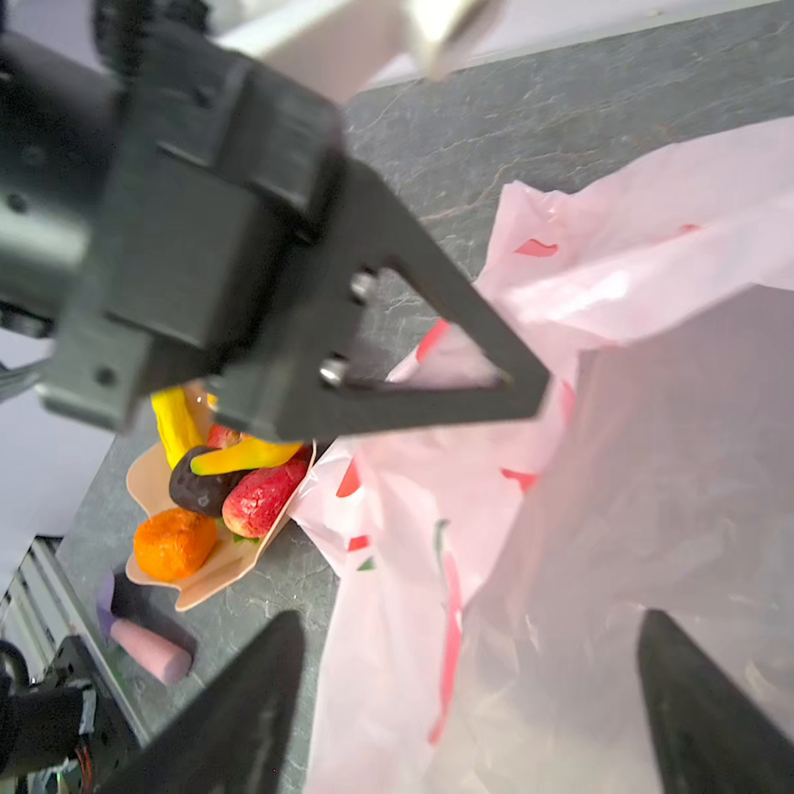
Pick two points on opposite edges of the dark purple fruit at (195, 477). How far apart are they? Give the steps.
True size ≈ 4.9 cm
Edges: (175, 466), (227, 496)
Apparent size = √((227 - 175)² + (496 - 466)²) = 60 px
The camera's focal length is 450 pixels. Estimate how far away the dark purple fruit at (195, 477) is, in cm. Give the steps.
Depth = focal length × true size / apparent size = 450 × 4.9 / 60 = 36.8 cm
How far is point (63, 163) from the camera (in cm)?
8.5
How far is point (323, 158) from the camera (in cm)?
9.1
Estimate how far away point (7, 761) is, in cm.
37.6
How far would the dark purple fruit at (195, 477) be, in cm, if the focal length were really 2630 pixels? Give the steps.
Depth = focal length × true size / apparent size = 2630 × 4.9 / 60 = 214.8 cm
